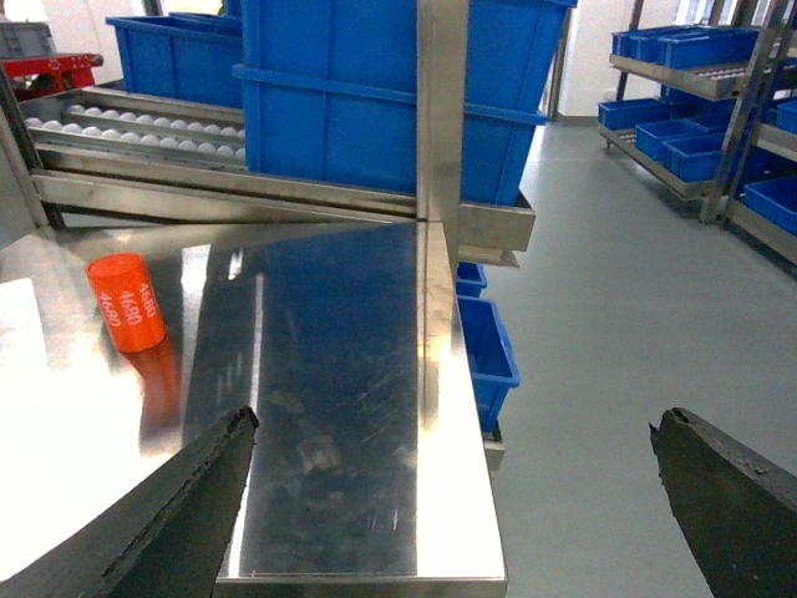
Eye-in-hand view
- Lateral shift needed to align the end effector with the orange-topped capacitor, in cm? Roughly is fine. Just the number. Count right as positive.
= -26
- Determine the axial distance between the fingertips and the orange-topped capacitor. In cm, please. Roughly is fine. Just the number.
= 31
